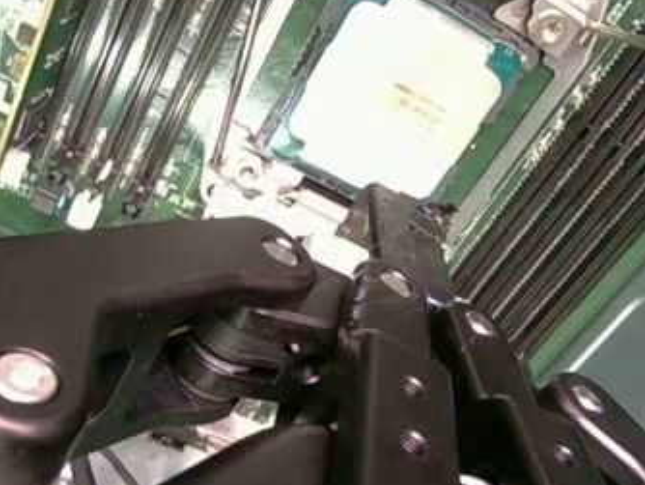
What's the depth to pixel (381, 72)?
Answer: 188 mm
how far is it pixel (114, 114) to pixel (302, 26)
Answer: 54 mm
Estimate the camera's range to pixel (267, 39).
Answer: 192 mm
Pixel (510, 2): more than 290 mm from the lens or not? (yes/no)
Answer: no
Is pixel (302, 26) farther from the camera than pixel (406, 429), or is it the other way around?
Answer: pixel (302, 26)
